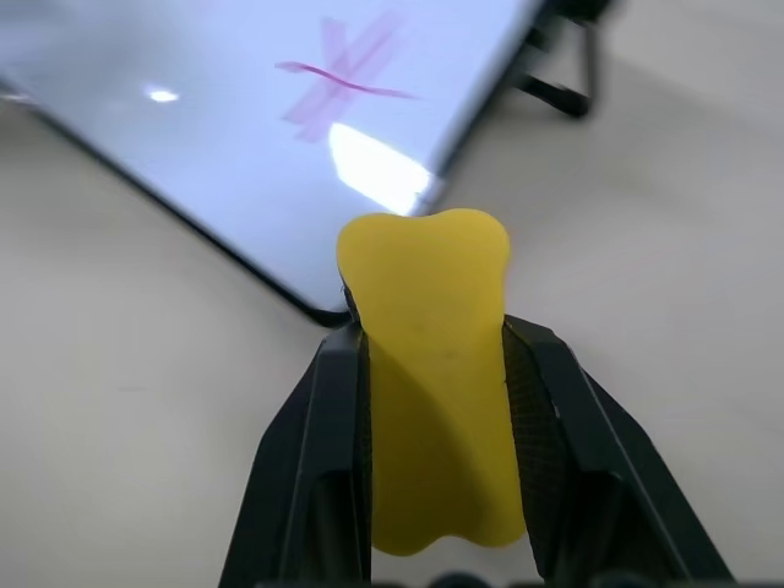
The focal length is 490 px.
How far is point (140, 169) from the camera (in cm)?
17.9
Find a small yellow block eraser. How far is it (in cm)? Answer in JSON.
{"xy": [430, 404], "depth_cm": 8.9}
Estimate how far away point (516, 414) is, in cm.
8.6
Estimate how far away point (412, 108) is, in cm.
15.2
